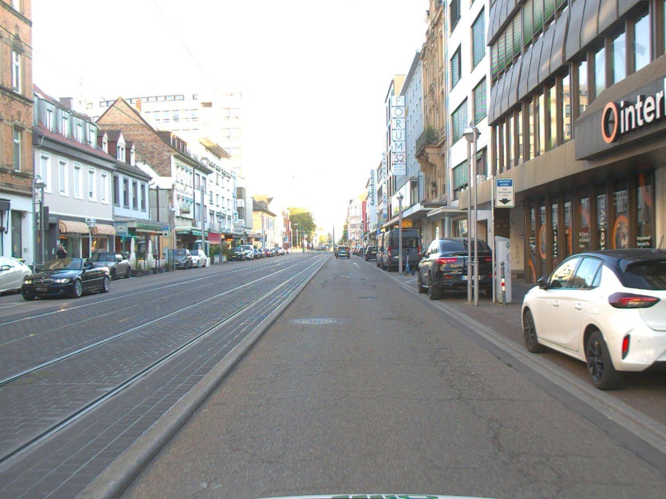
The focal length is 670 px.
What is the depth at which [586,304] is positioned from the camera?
7555mm

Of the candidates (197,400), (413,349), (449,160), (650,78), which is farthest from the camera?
(449,160)

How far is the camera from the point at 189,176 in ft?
239

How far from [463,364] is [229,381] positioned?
3113 millimetres

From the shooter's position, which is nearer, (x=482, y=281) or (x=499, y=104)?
(x=482, y=281)

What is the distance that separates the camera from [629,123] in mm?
11432

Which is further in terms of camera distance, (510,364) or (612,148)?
(612,148)

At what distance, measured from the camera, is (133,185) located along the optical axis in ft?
175

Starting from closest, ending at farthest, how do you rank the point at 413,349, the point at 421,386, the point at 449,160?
the point at 421,386
the point at 413,349
the point at 449,160

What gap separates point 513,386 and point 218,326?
685cm

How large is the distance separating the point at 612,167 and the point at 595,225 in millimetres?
4473

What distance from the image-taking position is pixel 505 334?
1174 centimetres

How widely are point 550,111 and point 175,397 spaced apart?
18.7 meters

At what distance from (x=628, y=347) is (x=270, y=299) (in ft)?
42.9

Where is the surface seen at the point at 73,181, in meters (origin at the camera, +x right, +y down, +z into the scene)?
(-15.87, -3.99, 41.49)

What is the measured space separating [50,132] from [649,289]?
1509 inches

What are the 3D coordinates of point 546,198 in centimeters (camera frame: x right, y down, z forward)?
(710, -163, 2220)

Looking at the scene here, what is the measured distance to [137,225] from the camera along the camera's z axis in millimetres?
48670

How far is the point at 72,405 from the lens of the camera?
6457 mm

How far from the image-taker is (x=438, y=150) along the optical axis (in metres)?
45.1

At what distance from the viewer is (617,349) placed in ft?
22.6

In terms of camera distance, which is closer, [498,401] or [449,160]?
[498,401]

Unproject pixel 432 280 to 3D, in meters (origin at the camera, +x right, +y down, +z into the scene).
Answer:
(2.82, 0.85, 19.05)
